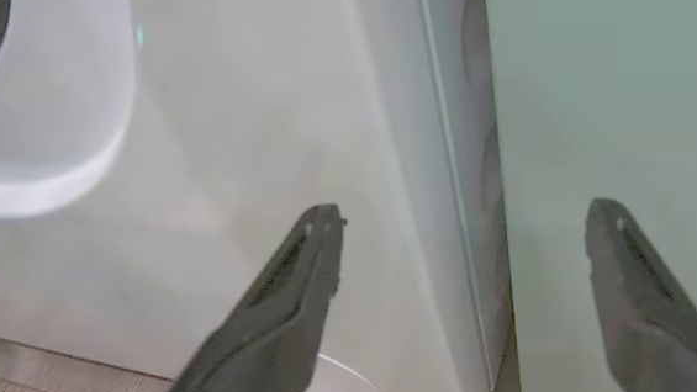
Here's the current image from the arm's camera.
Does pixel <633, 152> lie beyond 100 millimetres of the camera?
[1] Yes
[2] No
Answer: [1]
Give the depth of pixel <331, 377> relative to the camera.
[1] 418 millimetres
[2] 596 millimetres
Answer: [1]
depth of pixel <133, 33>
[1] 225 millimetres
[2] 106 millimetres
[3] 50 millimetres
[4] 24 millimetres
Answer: [1]
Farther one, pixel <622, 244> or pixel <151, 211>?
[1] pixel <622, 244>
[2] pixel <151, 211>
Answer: [2]
